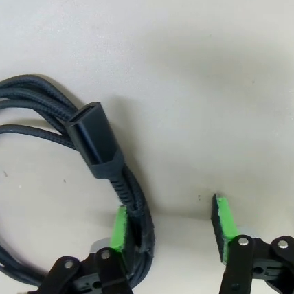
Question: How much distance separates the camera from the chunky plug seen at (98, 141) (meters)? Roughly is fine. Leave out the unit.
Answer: 0.10

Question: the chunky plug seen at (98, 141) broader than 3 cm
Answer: no

